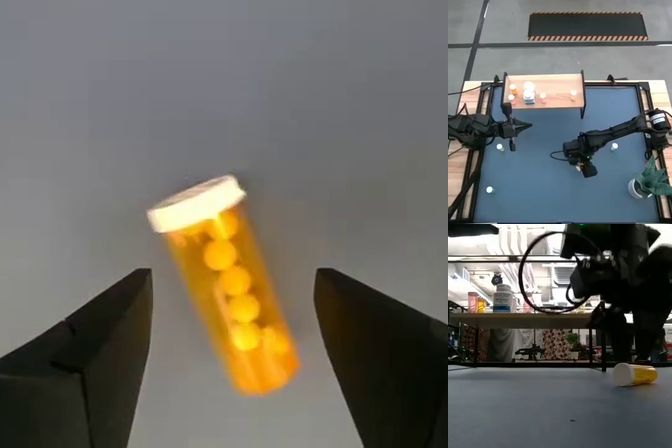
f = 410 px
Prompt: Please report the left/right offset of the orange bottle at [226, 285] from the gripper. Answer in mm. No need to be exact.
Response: left: 4 mm

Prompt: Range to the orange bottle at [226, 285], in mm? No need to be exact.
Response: 117 mm

